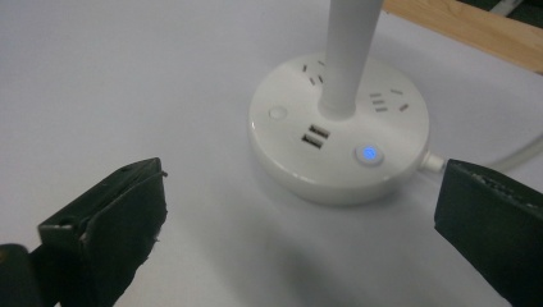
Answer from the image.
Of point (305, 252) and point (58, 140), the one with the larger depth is point (58, 140).
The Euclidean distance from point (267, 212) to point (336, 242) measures 4.6 cm.
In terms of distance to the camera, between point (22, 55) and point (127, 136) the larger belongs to point (22, 55).
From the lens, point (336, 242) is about 16.6 cm away.
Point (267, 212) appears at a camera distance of 17.8 cm.
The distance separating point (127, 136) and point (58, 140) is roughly 5.7 cm.
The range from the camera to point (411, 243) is 16.2 cm.
